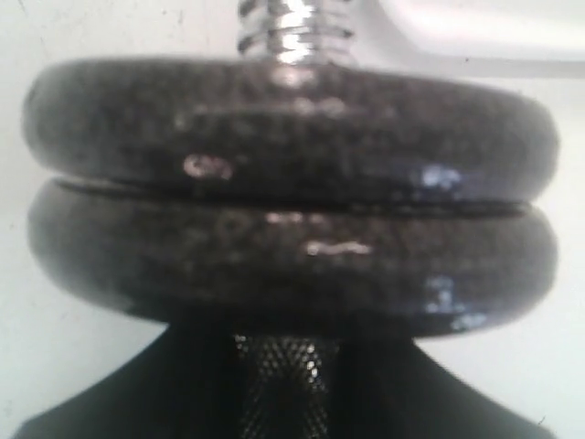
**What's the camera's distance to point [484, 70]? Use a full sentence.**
The camera sees point [484, 70] at a depth of 182 millimetres.

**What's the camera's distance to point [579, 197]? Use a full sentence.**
The camera sees point [579, 197] at a depth of 210 millimetres.

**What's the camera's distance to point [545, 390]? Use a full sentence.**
The camera sees point [545, 390] at a depth of 201 millimetres.

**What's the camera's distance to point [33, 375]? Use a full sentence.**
The camera sees point [33, 375] at a depth of 116 millimetres.

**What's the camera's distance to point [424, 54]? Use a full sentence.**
The camera sees point [424, 54] at a depth of 169 millimetres.

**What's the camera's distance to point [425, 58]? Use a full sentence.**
The camera sees point [425, 58] at a depth of 169 millimetres.

